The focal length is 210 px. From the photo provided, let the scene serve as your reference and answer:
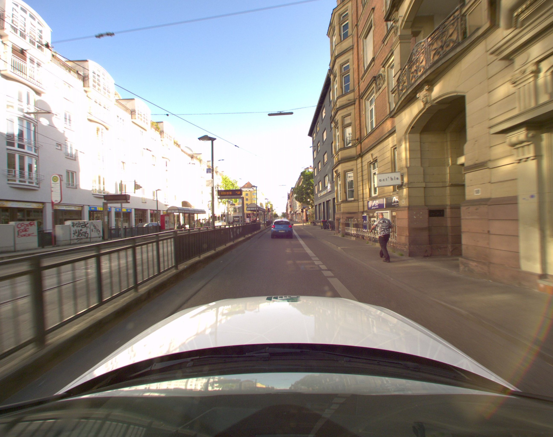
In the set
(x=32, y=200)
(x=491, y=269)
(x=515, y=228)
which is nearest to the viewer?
(x=515, y=228)

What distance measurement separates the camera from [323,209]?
27.3 metres

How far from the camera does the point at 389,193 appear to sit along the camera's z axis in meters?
10.5

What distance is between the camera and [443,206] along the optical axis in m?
7.79

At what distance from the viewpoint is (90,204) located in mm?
21619

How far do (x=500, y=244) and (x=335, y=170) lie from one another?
12.6 meters

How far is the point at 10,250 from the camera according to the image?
9.40 meters

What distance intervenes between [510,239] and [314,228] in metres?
21.3

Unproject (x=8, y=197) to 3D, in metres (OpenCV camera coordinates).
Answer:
(-19.88, -1.43, 15.12)

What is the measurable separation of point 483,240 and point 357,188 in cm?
1018

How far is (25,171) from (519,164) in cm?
2720

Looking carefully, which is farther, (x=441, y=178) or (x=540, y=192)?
(x=441, y=178)

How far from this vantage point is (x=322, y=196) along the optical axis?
27.1m

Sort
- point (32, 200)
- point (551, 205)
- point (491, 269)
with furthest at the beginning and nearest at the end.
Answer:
point (32, 200) → point (491, 269) → point (551, 205)

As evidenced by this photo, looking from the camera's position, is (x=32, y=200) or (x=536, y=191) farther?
(x=32, y=200)

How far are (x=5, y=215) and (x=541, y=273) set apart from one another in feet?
101

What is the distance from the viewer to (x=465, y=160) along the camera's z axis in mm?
5226

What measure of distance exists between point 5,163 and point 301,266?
22.8 meters

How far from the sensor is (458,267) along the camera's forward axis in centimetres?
541

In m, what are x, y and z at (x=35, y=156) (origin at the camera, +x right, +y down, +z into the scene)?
(-19.90, -4.87, 16.83)

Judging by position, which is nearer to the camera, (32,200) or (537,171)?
(537,171)

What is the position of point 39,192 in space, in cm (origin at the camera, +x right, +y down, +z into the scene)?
(-1985, -205, 1706)

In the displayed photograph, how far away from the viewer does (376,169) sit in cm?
1234
